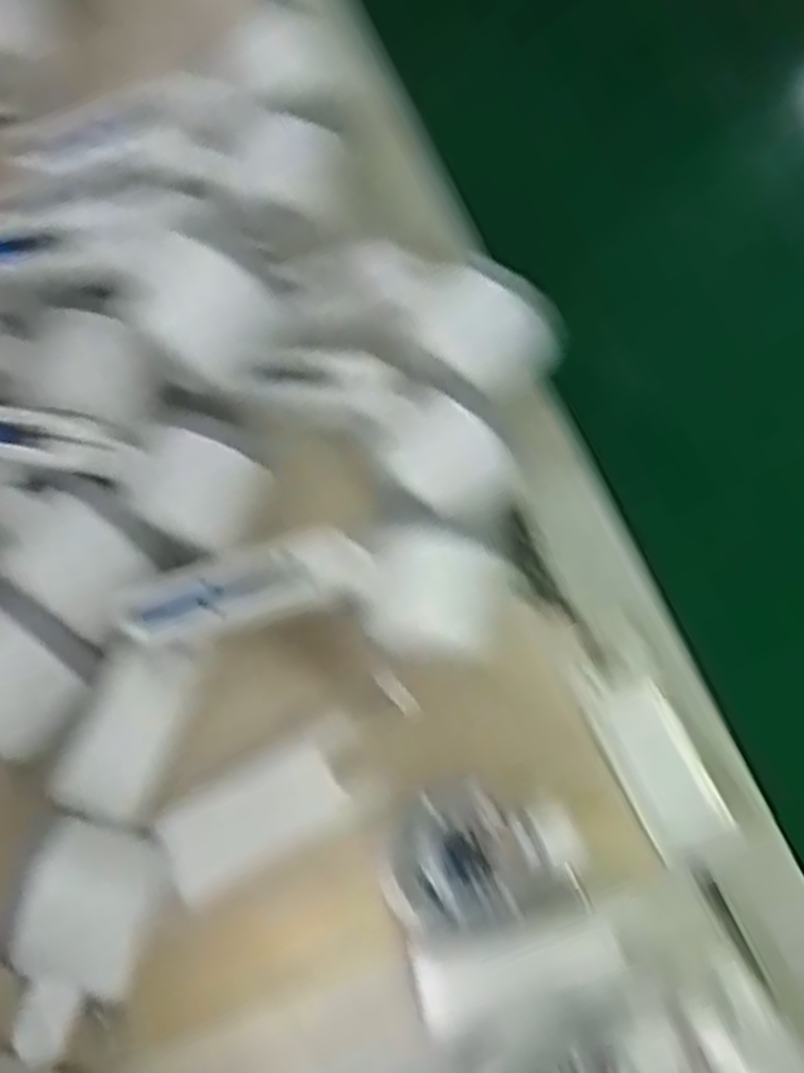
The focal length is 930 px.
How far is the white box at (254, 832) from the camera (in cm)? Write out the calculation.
Edge pixels: (170, 867), (335, 771)
Physical span ≈ 8.3 cm
Span in pixels = sqrt((335 - 170)^2 + (867 - 771)^2) = 191 px
Distance = focal length * physical span / span in pixels = 930 * 8.3 / 191 = 40.4 cm
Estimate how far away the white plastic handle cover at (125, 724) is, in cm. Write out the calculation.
Edge pixels: (167, 648), (97, 817)
Physical span ≈ 8.0 cm
Span in pixels = sqrt((167 - 97)^2 + (817 - 648)^2) = 183 px
Distance = focal length * physical span / span in pixels = 930 * 8.0 / 183 = 40.7 cm
